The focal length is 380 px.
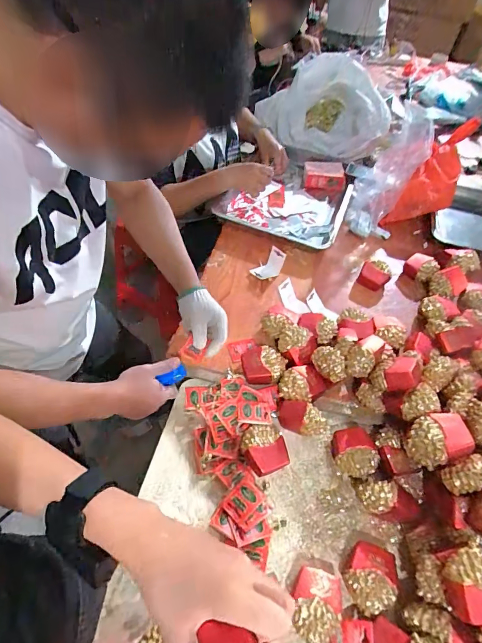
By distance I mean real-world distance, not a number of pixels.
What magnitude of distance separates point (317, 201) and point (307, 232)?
0.690 feet

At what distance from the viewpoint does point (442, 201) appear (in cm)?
109.5

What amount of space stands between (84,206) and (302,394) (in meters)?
0.463

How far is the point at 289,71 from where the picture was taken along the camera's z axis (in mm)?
1794

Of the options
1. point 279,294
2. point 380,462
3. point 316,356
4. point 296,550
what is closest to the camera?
point 296,550

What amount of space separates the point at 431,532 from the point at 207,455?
0.362m

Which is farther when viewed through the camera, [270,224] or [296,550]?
[270,224]

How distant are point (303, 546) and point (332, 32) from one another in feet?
8.741

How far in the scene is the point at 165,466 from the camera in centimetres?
65.4

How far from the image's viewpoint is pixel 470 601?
1.562 ft

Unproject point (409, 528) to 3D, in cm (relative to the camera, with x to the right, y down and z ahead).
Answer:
(26.8, 32.9, 60.9)

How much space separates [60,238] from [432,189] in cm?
99.5

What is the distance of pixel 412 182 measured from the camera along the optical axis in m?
1.064

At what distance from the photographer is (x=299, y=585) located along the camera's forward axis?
0.529 meters

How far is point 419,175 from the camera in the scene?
107.5 cm

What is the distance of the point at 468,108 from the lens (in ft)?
4.964

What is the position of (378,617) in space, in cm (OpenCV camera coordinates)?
(18.5, 39.9, 51.6)

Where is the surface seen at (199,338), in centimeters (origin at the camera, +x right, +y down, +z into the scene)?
(-7.9, 3.2, 73.6)

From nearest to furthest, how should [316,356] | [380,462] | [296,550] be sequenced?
[296,550] < [380,462] < [316,356]

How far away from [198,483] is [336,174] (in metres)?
0.986

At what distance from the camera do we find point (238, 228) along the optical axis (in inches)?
40.17

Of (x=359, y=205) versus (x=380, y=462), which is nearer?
(x=380, y=462)

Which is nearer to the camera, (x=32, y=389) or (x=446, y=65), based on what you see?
(x=32, y=389)
